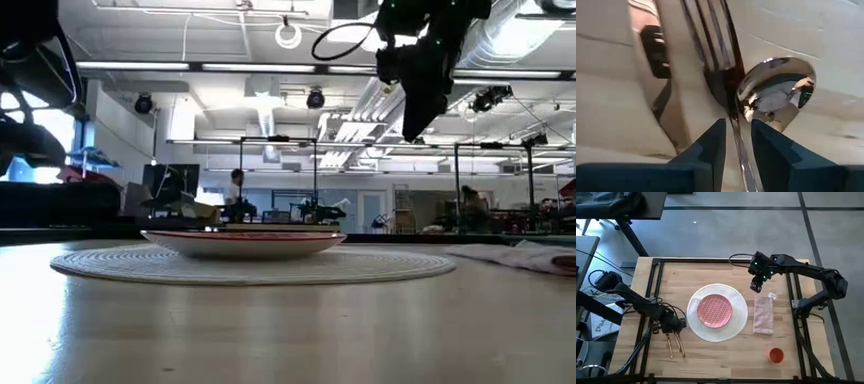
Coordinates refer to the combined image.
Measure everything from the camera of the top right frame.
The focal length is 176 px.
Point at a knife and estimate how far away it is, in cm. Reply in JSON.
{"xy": [652, 62], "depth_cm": 10.1}
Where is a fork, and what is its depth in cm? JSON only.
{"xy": [721, 83], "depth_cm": 10.7}
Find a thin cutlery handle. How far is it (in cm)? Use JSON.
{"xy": [736, 132], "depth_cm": 12.7}
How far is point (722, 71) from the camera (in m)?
0.103
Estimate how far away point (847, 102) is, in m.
0.114
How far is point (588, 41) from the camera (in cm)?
9.6
